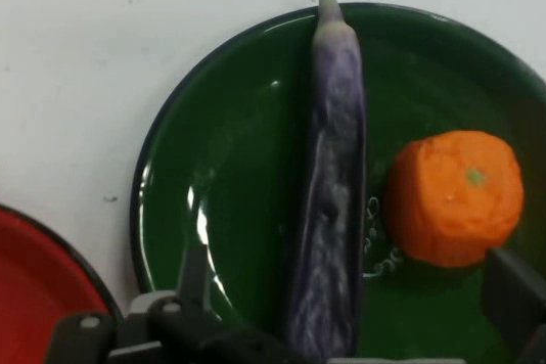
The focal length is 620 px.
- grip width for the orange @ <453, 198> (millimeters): 63
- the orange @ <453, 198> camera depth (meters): 0.258
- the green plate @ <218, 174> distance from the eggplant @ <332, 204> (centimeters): 7.2
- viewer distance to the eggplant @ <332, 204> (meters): 0.286
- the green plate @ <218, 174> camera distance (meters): 0.332
